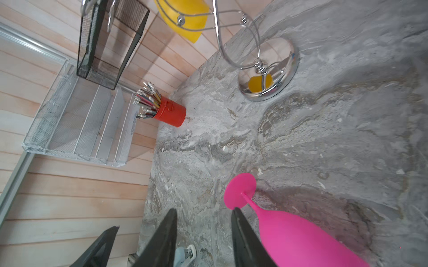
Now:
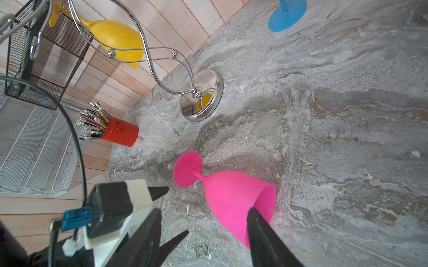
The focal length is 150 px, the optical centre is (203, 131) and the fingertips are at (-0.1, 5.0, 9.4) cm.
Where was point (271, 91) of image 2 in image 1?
[387, 57]
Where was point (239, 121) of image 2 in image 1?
[327, 100]
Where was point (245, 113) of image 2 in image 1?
[338, 88]
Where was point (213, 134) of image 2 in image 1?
[285, 115]
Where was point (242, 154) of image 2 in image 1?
[333, 140]
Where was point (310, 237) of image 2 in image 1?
out of view
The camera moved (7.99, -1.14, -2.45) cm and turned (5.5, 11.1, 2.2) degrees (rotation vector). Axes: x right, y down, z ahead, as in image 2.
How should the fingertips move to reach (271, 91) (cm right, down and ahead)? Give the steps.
Same point in image 1: (387, 57)
Lens distortion: small
Without the rotation = (387, 57) rotated by (-5.5, -11.1, -2.2) degrees = (321, 80)
Shift in x = 321 - 271 = 50 px
Pixels from centre = 321 - 203 = 118 px
Depth = (focal length × move right - pixels from centre × move ahead) / shift = (150 × 7.99 - 118 × (-2.45)) / 50 = (1198.5 - (-289.1)) / 50 = 1487.6 / 50 = 29.8 cm
Right of the camera ≈ 13.5 cm
Down from the camera ≈ -7.5 cm
Offset = (right, down, depth) - fingertips = (13.5, -7.5, 29.8) - (-0.1, 5.0, 9.4) = (13.6, -12.5, 20.4) cm
Between the fingers? no
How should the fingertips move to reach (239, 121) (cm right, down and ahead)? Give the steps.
Same point in image 1: (327, 100)
Lens distortion: small
Without the rotation = (327, 100) rotated by (-5.5, -11.1, -2.2) degrees = (282, 114)
Shift in x = 282 - 239 = 43 px
Pixels from centre = 282 - 203 = 79 px
Depth = (focal length × move right - pixels from centre × move ahead) / shift = (150 × 7.99 - 79 × (-2.45)) / 43 = (1198.5 - (-193.55)) / 43 = 1392.05 / 43 = 32.4 cm
Right of the camera ≈ 7.7 cm
Down from the camera ≈ -1.9 cm
Offset = (right, down, depth) - fingertips = (7.7, -1.9, 32.4) - (-0.1, 5.0, 9.4) = (7.8, -6.9, 23.0) cm
Between the fingers? no
